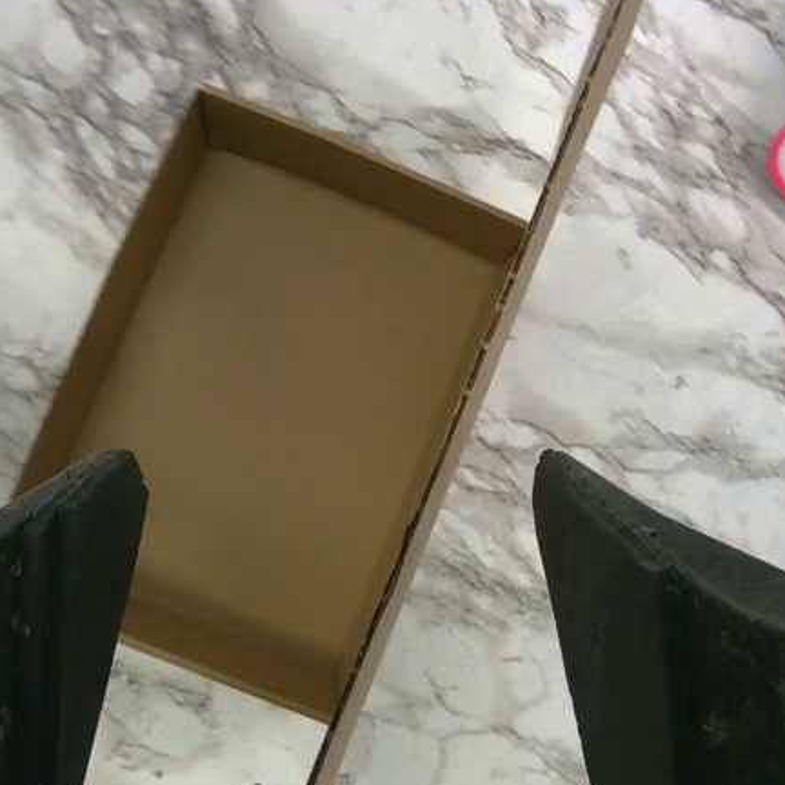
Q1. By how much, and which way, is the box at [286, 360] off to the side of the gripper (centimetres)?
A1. Left 3.7 centimetres

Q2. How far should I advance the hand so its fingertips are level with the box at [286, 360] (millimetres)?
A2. Approximately 202 millimetres

